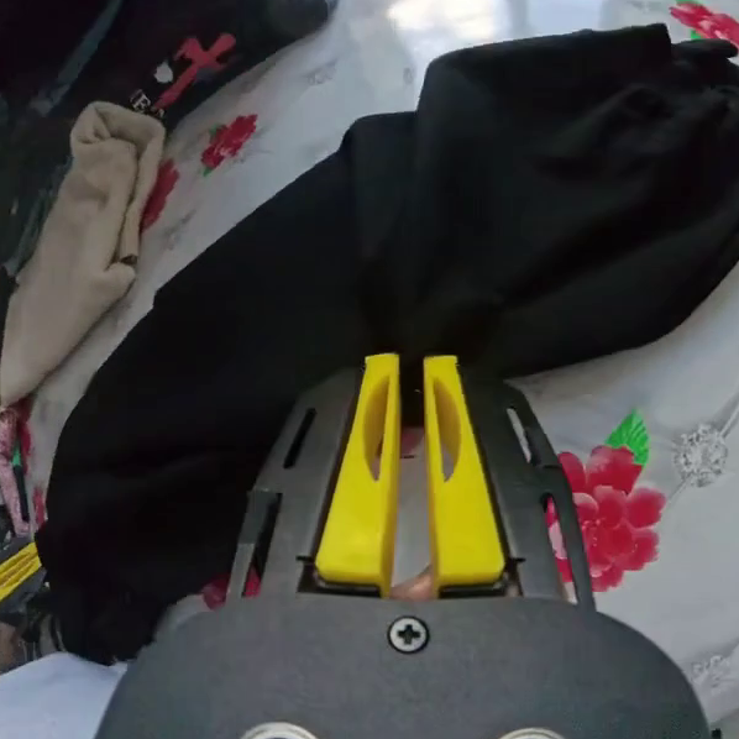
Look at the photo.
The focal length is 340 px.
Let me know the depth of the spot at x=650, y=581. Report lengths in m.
approximately 0.117 m

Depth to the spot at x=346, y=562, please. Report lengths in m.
approximately 0.061 m

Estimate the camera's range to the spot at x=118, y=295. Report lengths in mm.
approximately 353 mm

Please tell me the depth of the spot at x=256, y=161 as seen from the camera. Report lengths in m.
approximately 0.292 m

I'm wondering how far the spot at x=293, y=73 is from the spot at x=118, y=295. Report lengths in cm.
approximately 33.2 cm

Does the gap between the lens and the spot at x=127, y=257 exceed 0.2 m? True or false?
true

